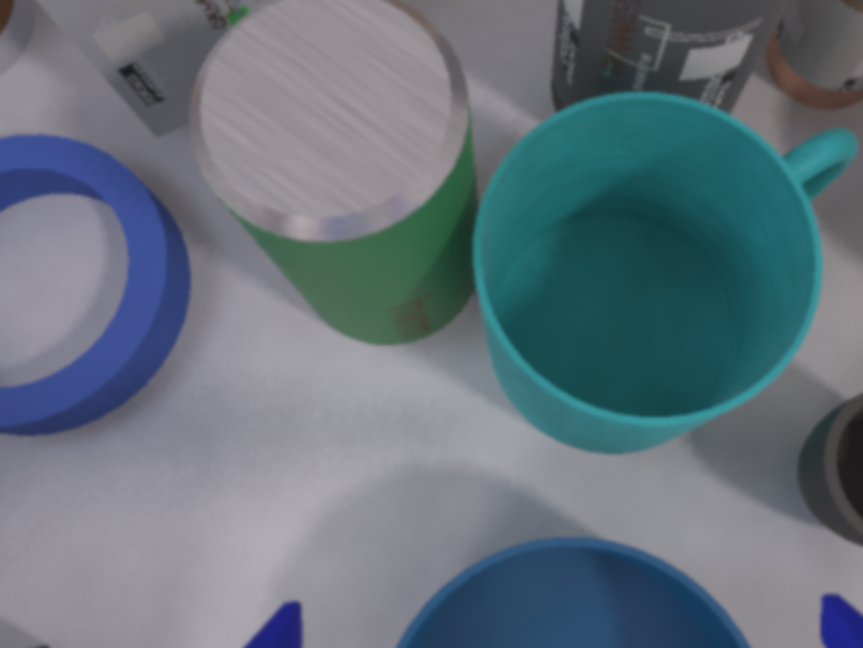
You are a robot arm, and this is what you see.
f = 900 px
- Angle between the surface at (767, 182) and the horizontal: 89°
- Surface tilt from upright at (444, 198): 0°
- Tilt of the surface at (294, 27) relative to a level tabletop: 0°
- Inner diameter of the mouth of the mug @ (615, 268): 86 millimetres
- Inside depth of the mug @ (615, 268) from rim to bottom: 88 millimetres
